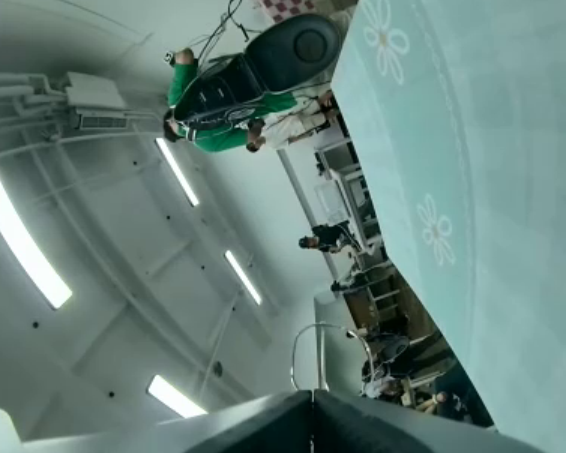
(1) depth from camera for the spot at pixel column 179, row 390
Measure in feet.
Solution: 5.7
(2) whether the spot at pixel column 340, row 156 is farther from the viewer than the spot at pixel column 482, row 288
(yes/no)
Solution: yes
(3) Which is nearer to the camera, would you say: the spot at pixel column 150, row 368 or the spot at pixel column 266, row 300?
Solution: spot at pixel column 150, row 368
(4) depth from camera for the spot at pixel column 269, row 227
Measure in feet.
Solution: 16.5
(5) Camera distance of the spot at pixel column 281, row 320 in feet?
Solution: 17.0
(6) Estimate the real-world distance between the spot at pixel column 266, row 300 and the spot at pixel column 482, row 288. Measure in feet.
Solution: 17.4
